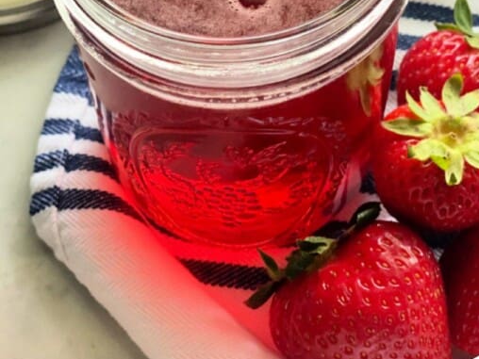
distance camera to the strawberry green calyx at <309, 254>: 35 cm
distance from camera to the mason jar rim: 33 cm
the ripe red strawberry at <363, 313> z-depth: 35 cm
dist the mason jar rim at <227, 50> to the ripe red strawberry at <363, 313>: 6 cm
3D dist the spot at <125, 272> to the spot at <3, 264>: 3 cm
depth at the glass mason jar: 34 cm
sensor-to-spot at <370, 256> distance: 35 cm
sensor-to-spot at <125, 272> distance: 37 cm
